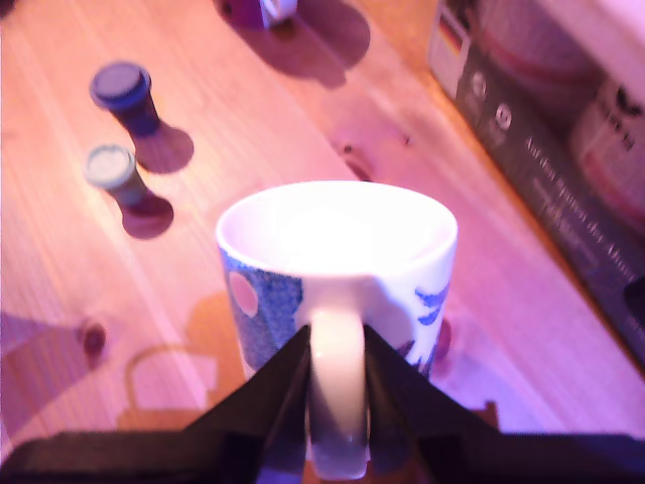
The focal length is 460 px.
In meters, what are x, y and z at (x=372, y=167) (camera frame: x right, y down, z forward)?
(0.029, -0.049, 0.305)

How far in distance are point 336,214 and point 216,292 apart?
109mm

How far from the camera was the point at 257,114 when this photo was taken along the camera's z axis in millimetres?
323

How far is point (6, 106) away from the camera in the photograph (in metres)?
0.325

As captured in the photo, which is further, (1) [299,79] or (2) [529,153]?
(1) [299,79]

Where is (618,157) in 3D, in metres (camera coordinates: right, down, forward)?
(0.137, -0.040, 0.218)

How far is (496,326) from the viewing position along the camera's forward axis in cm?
25.9

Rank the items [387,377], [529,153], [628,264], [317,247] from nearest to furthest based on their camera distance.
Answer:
1. [387,377]
2. [317,247]
3. [628,264]
4. [529,153]

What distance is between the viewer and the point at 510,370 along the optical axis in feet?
0.814

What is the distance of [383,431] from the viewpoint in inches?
3.87

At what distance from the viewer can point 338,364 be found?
10.5cm

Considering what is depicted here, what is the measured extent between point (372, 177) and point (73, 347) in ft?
0.663

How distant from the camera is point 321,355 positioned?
106 mm

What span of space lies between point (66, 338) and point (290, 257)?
15.5cm

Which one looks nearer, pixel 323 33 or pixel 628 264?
pixel 628 264

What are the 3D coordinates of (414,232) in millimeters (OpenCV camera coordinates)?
(33, -4, 176)

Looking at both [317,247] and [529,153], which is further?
[529,153]

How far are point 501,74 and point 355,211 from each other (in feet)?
0.483

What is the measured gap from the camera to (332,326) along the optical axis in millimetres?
113

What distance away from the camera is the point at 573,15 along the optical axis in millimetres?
184

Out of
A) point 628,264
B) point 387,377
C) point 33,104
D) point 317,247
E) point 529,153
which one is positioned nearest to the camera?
point 387,377

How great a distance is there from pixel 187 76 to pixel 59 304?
0.181 meters

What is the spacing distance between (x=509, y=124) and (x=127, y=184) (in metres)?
0.229
